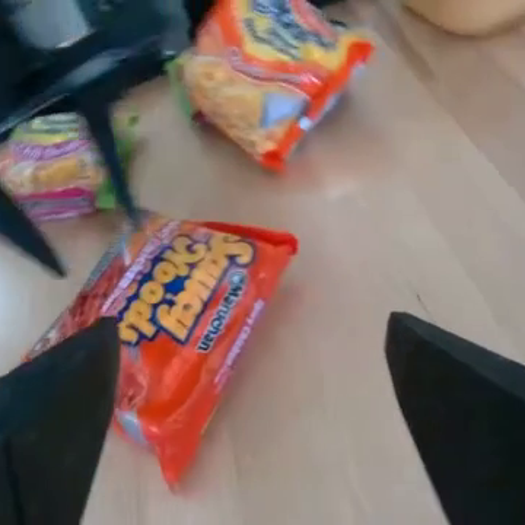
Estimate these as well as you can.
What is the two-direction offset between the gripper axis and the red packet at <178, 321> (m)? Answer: left 0.025 metres and down 0.057 metres
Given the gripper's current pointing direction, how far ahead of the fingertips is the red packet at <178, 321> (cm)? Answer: 12.0 centimetres
